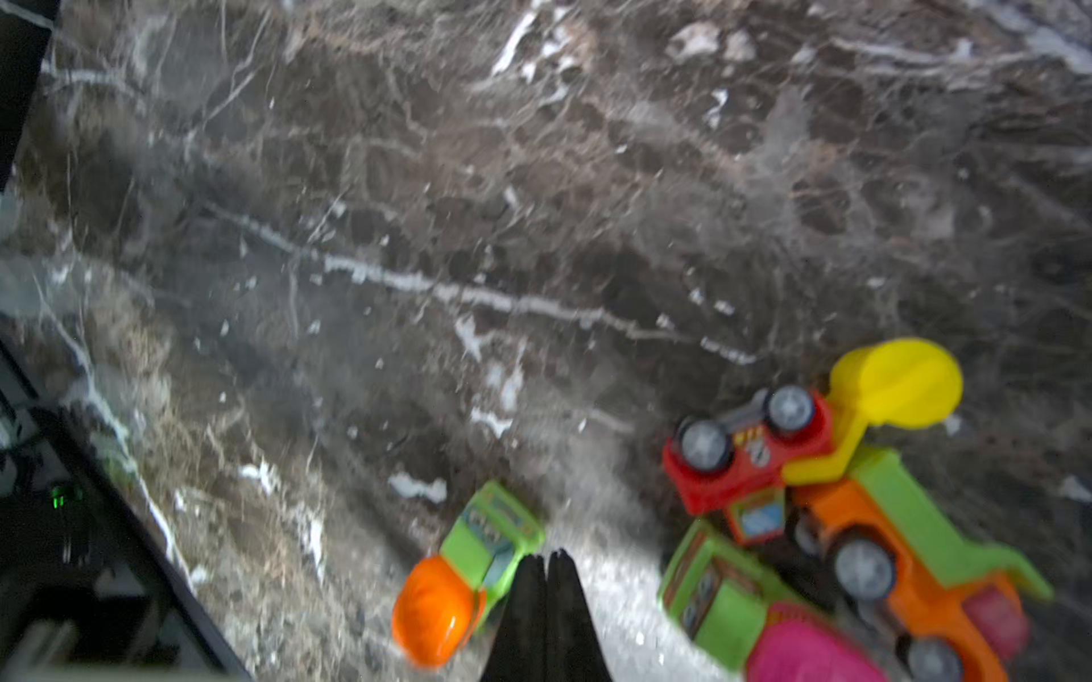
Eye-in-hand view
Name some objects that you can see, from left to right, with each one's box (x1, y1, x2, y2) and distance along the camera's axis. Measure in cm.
1. green orange toy truck: [392, 481, 545, 668], 12.0 cm
2. green orange toy truck: [659, 519, 885, 682], 9.8 cm
3. red yellow toy truck: [663, 385, 832, 545], 10.1 cm
4. green orange toy truck: [790, 446, 1053, 682], 8.6 cm

